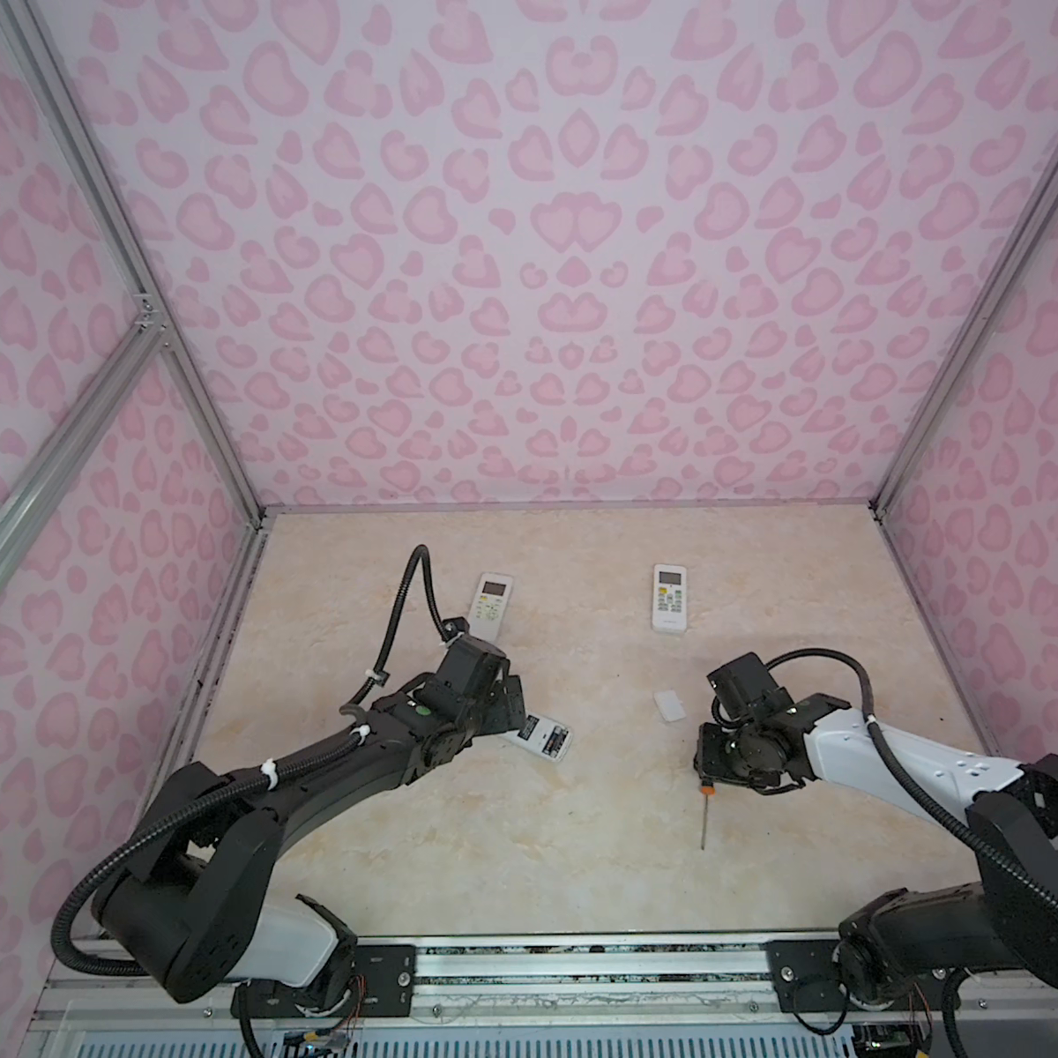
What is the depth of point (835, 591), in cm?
111.4
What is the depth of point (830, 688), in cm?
99.7
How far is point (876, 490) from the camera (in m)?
1.25
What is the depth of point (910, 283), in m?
0.95
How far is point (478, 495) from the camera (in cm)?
125.1
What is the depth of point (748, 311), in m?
0.99
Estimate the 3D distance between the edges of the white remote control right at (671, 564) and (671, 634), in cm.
12.5
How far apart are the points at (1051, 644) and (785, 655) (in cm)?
38.5
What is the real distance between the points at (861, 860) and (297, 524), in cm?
103.0
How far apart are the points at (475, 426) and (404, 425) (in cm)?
12.1
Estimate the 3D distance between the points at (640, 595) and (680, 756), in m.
0.28
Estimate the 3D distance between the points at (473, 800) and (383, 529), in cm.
53.4
